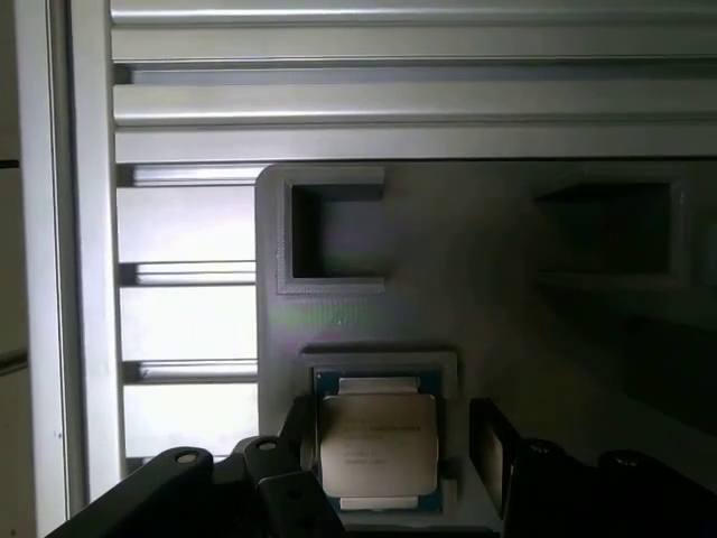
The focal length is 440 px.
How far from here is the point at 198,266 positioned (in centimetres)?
17.7

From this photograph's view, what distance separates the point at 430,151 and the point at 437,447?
0.11 metres

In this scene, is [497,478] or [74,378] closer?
[497,478]

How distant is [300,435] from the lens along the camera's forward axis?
0.12 m

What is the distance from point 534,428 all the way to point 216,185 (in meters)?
0.16

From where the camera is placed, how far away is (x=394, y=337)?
6.74 inches

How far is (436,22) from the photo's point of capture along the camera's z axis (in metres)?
0.17

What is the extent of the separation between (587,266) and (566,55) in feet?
0.28

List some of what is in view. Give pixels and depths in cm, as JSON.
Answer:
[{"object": "cpu", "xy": [378, 445], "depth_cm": 15.8}, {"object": "grey holder", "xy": [503, 314], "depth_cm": 17.2}]

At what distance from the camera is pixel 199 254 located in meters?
0.18

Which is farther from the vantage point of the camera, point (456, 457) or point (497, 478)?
point (456, 457)

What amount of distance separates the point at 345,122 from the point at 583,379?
0.454 ft

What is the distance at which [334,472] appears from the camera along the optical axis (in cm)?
15.9

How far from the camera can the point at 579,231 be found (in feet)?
0.56

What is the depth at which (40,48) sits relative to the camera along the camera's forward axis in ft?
0.56

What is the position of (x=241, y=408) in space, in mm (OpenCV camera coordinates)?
(-48, 54, 178)

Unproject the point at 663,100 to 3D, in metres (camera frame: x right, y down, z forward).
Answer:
(0.122, -0.070, 0.175)

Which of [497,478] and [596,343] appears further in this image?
[596,343]
